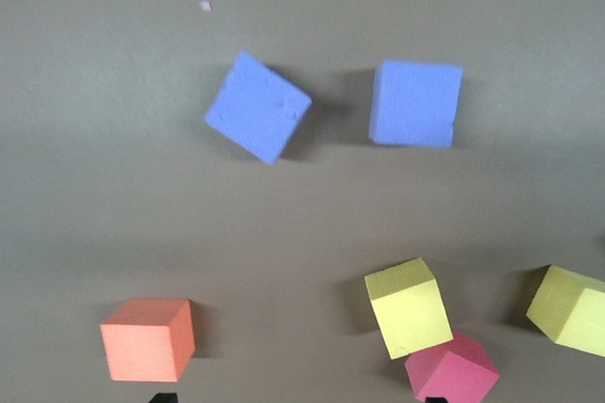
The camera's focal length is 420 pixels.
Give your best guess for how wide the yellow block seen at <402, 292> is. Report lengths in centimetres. 5.9 cm
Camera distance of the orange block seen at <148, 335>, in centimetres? 37.7 cm
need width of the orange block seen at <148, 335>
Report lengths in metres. 0.084 m
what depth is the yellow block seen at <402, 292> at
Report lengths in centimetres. 36.5 cm
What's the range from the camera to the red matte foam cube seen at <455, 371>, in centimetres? 39.1 cm
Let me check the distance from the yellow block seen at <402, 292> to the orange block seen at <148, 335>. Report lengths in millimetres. 232 mm
